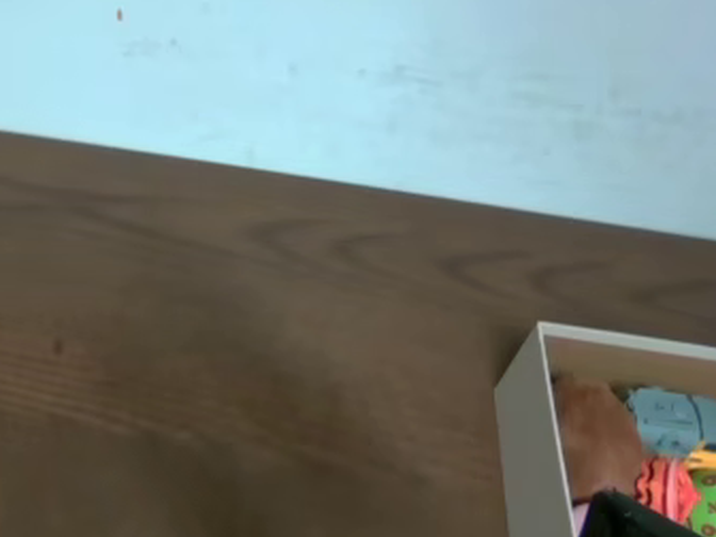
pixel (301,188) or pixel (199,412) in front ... pixel (199,412)
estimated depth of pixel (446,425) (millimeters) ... 615
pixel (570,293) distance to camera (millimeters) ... 750
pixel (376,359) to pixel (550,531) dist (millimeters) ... 214
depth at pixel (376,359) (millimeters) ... 647
